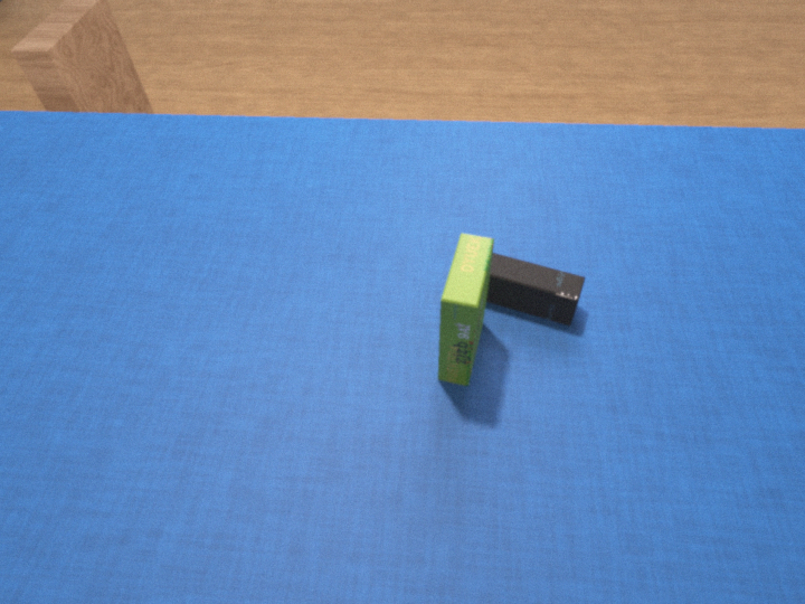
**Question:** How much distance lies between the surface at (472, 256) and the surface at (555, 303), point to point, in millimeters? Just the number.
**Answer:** 71

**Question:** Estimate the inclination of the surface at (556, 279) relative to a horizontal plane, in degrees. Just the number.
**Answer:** 0

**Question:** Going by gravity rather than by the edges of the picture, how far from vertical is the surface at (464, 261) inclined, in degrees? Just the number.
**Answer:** 90

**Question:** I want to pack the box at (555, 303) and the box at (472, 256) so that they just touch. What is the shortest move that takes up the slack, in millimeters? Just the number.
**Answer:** 14

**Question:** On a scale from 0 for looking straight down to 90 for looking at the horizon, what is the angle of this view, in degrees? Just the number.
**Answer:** 39

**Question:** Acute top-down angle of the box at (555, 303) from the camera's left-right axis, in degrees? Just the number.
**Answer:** 23

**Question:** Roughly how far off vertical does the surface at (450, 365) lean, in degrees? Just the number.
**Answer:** 0

